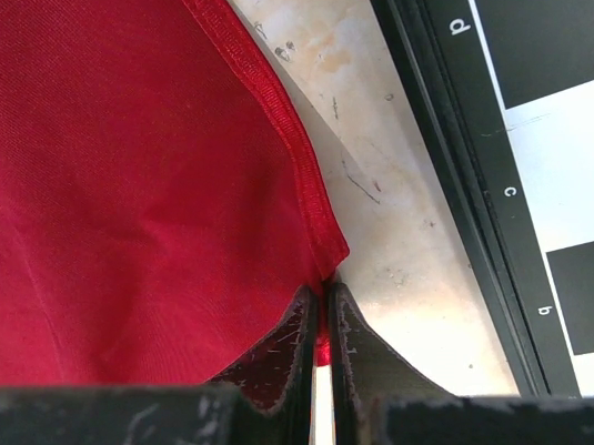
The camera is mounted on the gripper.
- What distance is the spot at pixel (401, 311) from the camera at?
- 149 millimeters
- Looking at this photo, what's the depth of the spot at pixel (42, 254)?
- 150 millimeters
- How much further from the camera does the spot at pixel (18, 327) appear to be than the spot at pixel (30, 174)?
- 39 millimeters
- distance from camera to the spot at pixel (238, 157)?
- 123 millimeters
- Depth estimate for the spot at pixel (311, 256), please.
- 138 millimeters
